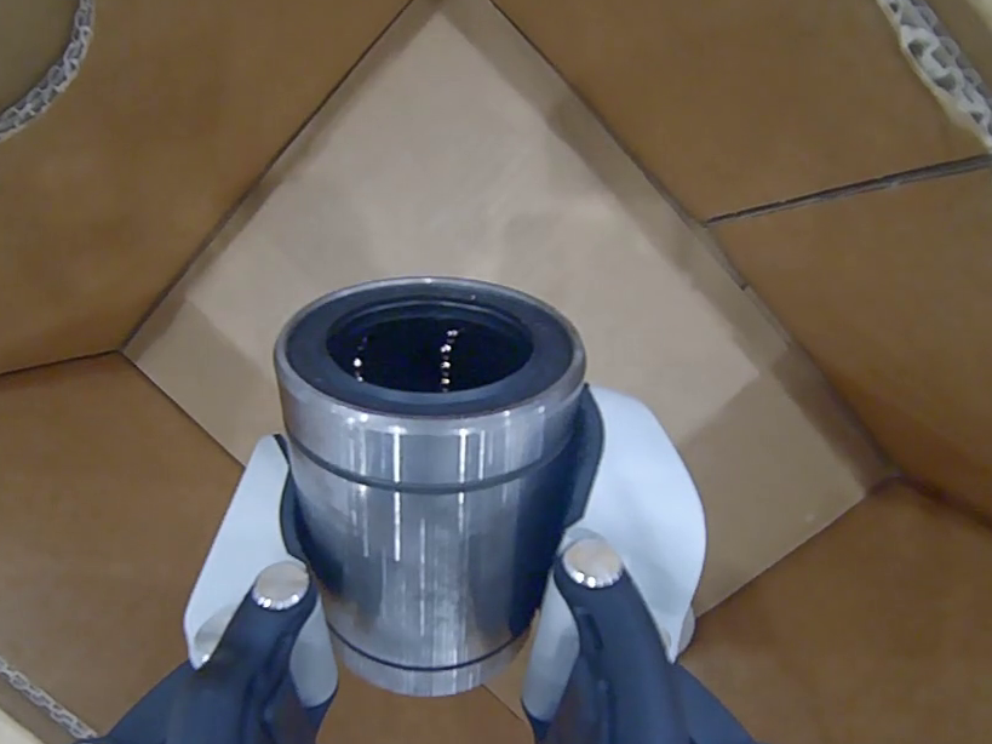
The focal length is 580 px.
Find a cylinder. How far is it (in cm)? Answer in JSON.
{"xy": [428, 412], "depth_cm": 8.1}
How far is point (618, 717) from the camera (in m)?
0.069
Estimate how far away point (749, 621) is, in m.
0.260
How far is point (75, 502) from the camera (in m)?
0.187
